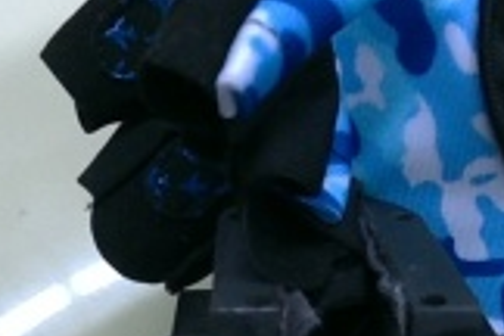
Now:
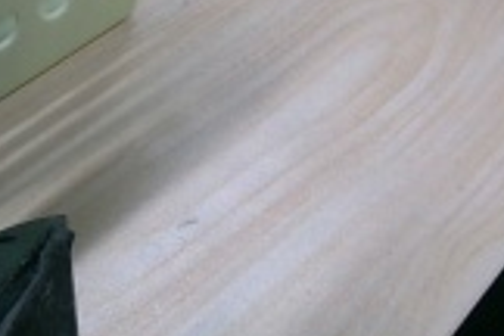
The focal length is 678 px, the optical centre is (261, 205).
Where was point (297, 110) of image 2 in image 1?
out of view
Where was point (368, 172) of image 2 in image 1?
out of view
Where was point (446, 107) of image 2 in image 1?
out of view
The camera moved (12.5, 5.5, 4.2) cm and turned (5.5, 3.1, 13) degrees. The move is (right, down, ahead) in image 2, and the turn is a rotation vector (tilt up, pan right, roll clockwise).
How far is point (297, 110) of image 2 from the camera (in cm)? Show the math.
In image 1: out of view, so can't triangulate
Depth ≈ 17.4 cm
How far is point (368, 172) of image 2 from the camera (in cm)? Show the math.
In image 1: out of view, so can't triangulate
Depth ≈ 16.6 cm
